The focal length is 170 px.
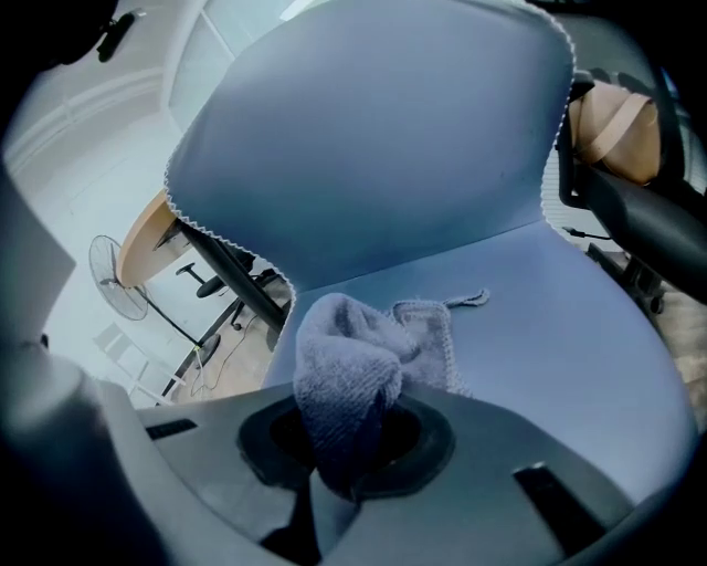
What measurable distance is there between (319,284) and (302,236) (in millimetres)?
72

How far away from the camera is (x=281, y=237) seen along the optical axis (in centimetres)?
17.8

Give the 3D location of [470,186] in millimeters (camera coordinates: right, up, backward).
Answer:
(109, 96, -124)

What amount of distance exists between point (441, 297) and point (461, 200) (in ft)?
0.318

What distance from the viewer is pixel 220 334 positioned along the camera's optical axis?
133.8 cm

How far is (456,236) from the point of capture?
0.158 metres

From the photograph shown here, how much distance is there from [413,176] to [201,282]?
1.742 meters

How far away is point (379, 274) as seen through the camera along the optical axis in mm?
197

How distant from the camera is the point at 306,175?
0.136 m

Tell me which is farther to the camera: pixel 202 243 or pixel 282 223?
pixel 202 243

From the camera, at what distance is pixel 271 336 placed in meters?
0.957

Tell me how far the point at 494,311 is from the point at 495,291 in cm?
2.1

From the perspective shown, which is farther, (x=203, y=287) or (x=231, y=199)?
(x=203, y=287)

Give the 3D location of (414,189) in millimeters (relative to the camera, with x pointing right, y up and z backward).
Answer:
(56, 90, -136)

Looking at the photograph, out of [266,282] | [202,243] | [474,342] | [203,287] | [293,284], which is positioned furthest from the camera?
[266,282]

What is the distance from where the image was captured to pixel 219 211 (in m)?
0.146

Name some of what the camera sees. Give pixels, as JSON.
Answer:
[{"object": "cloth", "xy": [354, 366]}]

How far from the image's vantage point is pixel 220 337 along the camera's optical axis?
1280 millimetres
